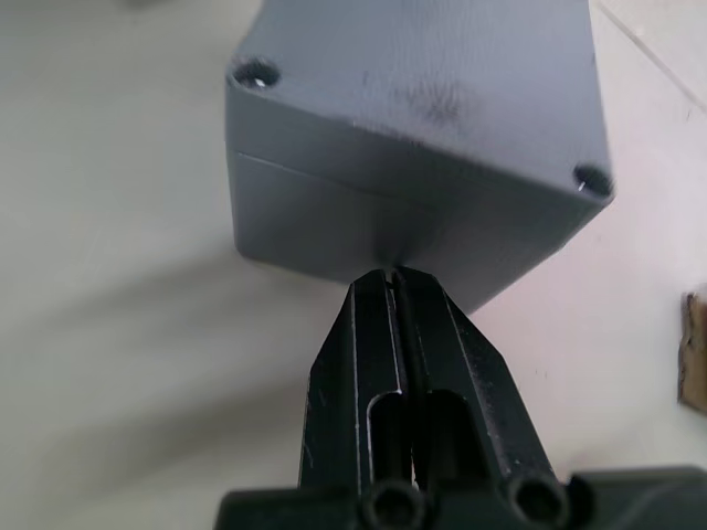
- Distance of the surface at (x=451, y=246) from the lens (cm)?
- 9cm
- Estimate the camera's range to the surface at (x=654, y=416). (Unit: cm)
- 12cm
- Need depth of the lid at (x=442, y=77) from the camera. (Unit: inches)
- 3in
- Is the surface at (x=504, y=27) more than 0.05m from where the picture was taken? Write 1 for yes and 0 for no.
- 1
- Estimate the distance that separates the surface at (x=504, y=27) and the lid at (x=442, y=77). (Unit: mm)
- 25mm
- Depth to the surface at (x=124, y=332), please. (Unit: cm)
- 10cm
